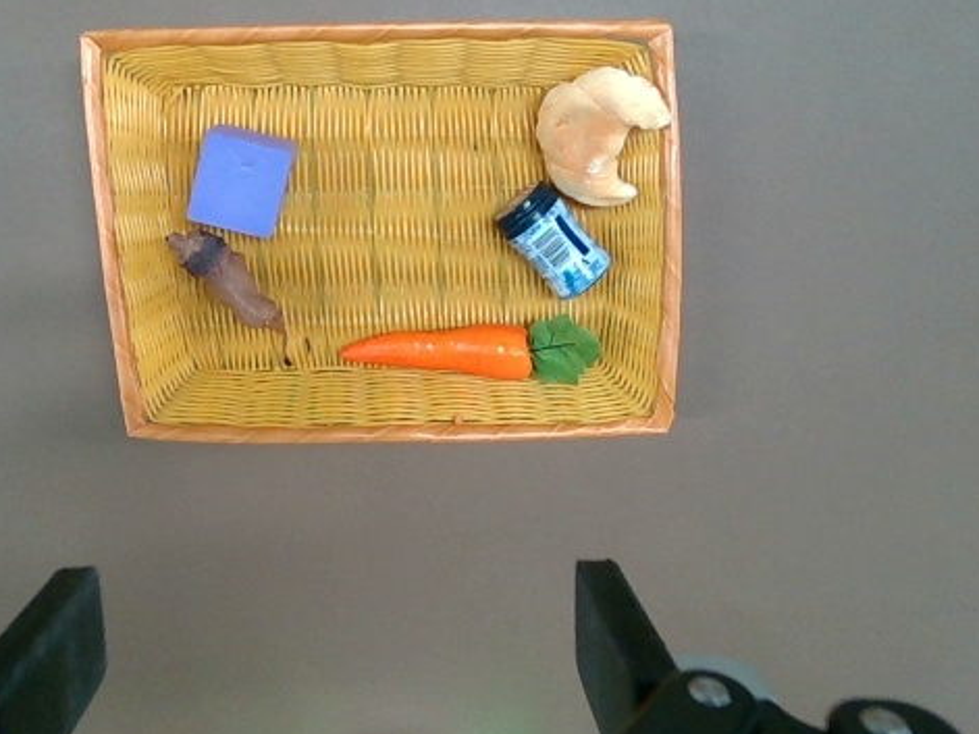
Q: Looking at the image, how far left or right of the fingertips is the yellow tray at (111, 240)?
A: 17.8 centimeters to the left
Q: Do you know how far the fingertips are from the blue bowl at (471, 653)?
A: No blue bowl in this image
